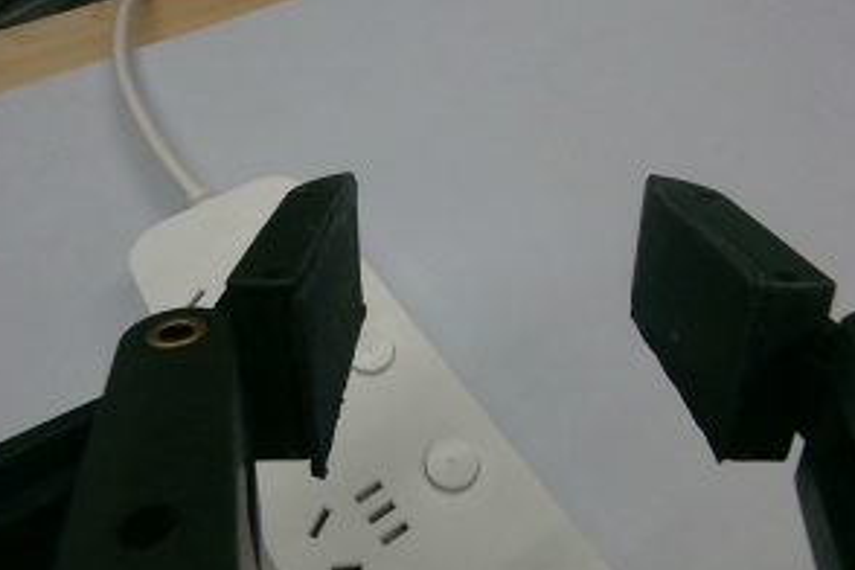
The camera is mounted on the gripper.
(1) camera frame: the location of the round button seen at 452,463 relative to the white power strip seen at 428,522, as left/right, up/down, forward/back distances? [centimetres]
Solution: Right by 0.6 centimetres, up by 1.3 centimetres, forward by 0.7 centimetres.
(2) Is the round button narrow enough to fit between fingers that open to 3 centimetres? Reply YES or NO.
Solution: YES.
